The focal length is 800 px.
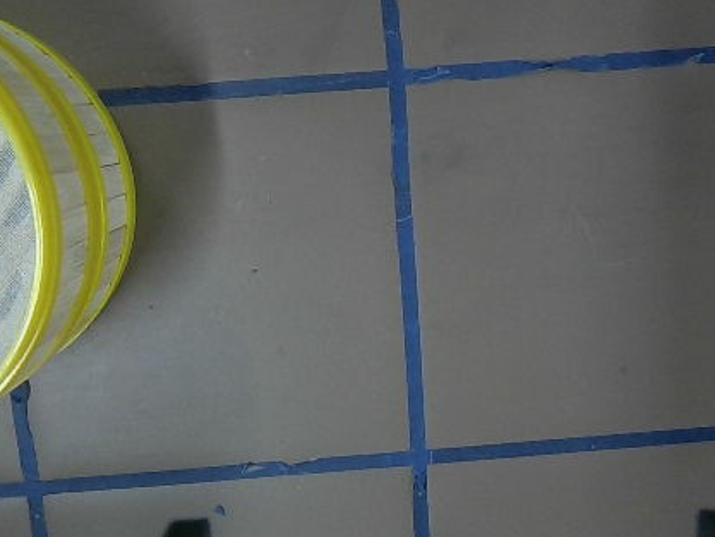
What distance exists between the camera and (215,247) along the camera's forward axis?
19.12 inches

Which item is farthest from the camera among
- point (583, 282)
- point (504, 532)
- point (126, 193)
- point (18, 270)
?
point (504, 532)

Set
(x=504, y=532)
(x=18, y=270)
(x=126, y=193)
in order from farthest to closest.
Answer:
(x=504, y=532), (x=126, y=193), (x=18, y=270)

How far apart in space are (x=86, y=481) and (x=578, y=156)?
365 mm

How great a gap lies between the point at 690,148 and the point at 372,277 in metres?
0.205

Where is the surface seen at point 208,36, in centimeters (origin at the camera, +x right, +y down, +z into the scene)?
(-8.6, -13.4, 46.2)

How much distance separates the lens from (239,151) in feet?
1.556

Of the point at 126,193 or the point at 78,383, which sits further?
the point at 78,383

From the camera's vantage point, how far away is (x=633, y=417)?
1.656 feet

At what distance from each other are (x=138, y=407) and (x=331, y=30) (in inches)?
10.20

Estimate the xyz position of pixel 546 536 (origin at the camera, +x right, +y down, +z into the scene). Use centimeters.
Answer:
(12.3, 17.4, 52.1)

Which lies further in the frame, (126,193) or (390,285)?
(390,285)

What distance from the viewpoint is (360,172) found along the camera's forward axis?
0.475 meters

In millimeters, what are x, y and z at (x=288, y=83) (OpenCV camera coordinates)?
(-40, -109, 466)

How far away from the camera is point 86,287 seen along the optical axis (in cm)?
40.9

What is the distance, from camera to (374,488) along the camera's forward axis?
515 millimetres

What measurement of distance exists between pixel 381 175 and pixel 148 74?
148mm

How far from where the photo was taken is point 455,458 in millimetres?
511

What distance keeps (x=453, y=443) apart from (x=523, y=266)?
122 millimetres

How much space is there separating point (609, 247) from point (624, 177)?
0.043 meters

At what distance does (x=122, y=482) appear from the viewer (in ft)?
1.687

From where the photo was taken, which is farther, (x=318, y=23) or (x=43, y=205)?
(x=318, y=23)

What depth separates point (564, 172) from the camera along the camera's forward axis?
469 mm
